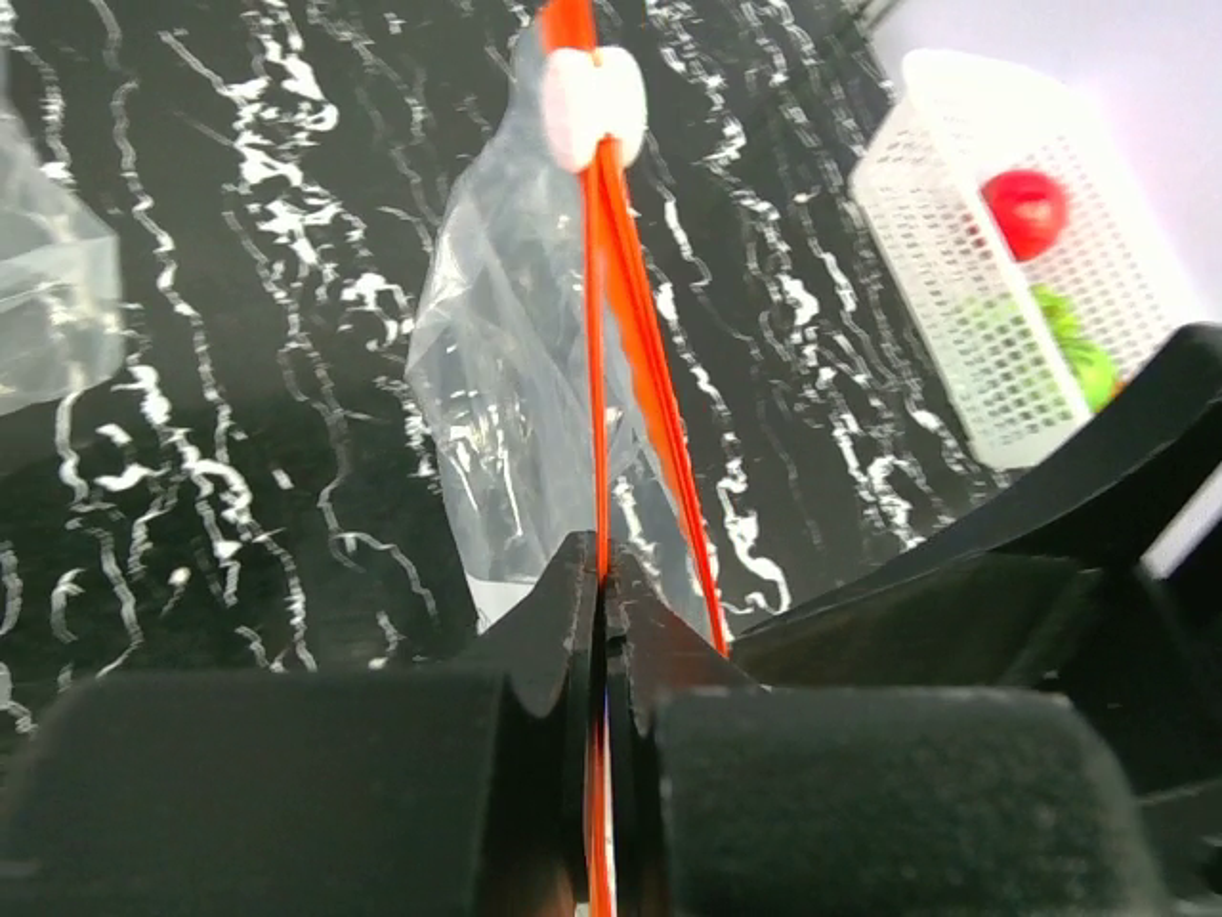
width of the white slider (centimetres)? Leave out the unit.
1.5

